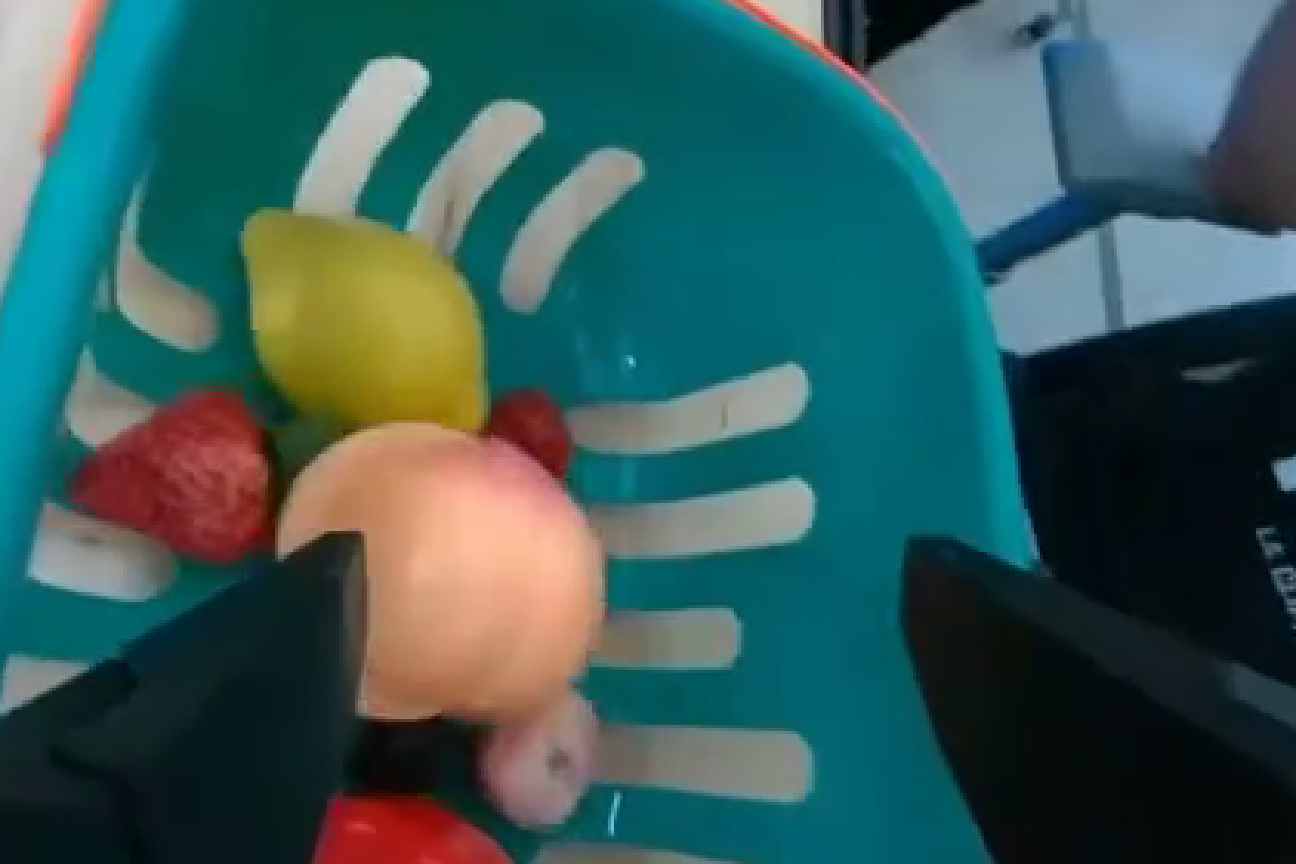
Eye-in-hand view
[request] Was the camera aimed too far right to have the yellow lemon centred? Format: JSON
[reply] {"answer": "yes"}
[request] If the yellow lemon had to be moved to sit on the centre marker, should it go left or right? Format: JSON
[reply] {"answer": "right"}
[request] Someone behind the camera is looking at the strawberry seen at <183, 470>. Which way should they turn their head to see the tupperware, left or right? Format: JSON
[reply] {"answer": "right"}
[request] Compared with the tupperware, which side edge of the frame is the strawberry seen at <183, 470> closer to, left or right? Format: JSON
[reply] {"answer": "left"}
